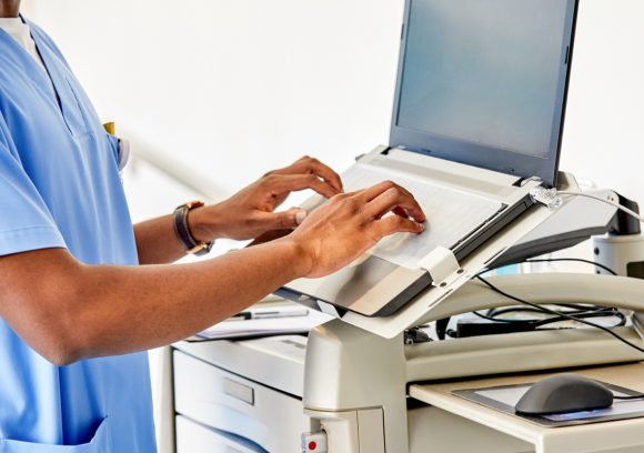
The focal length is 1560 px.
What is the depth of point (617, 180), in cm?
300.0
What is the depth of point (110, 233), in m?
2.377
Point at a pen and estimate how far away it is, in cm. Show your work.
Pixel: (268, 314)
Endpoints: (228, 319), (308, 311)
Size in pixels = sqrt((308 - 228)**2 + (319 - 311)**2) = 80 px
Physical size ~ 14.8 cm
Depth = focal length * physical size / size in pixels = 1560 * 14.8 / 80 = 288.6 cm
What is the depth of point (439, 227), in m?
2.234
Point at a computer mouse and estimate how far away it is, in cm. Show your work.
Pixel: (564, 395)
Endpoints: (516, 403), (612, 392)
Size in pixels = sqrt((612 - 516)**2 + (403 - 392)**2) = 97 px
Physical size ~ 12.4 cm
Depth = focal length * physical size / size in pixels = 1560 * 12.4 / 97 = 199.4 cm
